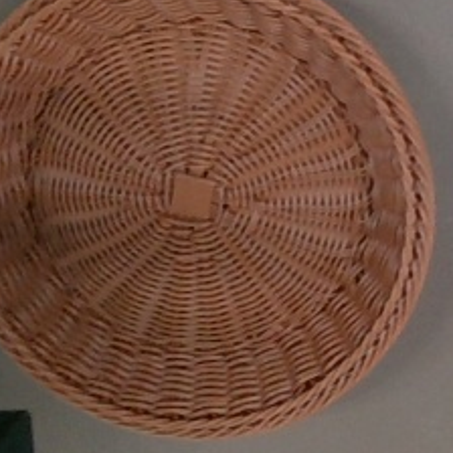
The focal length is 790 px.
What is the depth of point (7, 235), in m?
0.493
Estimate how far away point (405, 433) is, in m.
0.545
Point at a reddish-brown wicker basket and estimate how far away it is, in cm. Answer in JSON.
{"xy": [187, 172], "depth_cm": 49.2}
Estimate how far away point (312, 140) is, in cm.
48.3
